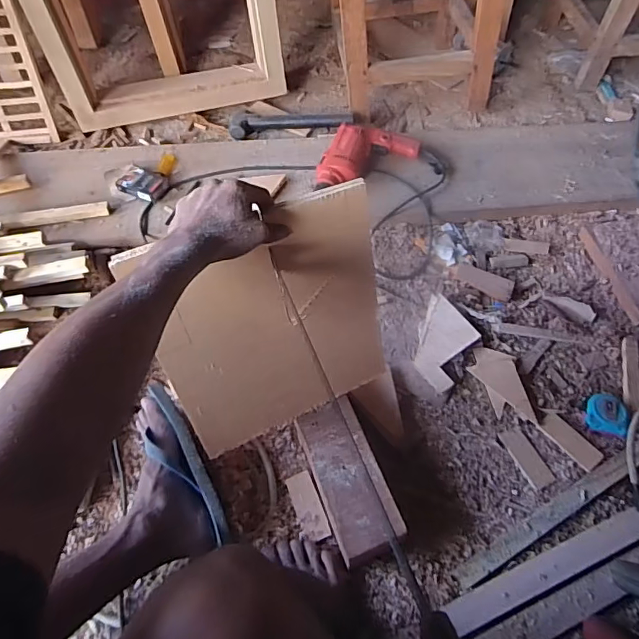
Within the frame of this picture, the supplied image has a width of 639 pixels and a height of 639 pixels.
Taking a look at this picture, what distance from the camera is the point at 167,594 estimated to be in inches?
10.09

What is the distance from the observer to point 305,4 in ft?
4.960

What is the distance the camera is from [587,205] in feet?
3.227

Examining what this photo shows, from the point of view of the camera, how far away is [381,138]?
3.365 feet

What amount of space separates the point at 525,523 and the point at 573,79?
122.9cm

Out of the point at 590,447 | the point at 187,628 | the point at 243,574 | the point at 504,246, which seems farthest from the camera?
the point at 504,246

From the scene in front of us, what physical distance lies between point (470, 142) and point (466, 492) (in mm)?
816

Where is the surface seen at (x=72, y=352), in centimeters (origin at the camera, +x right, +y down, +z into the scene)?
(-15.3, 2.0, 31.2)

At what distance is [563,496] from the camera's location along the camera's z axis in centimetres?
69.9

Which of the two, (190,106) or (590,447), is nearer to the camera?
(590,447)

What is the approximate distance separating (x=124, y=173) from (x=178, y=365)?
24.59 inches

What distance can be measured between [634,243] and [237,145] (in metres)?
0.891

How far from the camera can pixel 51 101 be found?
1230mm

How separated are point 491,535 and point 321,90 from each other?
1153 millimetres

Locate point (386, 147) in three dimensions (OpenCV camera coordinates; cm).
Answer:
(15.0, -38.6, 103.3)

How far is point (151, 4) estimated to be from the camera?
1121 mm

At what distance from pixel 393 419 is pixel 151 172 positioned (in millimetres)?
729

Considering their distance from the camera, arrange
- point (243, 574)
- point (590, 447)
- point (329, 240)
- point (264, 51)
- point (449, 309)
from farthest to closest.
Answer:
1. point (264, 51)
2. point (449, 309)
3. point (590, 447)
4. point (329, 240)
5. point (243, 574)

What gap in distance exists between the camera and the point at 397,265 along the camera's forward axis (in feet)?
3.141

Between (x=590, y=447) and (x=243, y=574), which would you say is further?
(x=590, y=447)

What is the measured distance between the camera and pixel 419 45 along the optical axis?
1471mm

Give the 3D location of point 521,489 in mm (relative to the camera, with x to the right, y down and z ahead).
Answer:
(305, 254, 718)

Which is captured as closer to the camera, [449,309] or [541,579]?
[541,579]
